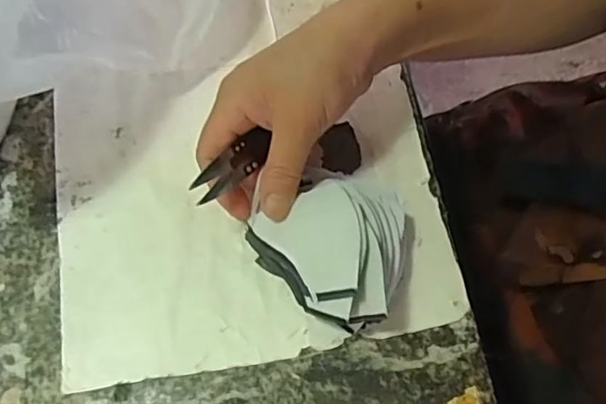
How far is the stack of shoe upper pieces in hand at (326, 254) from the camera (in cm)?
33.2
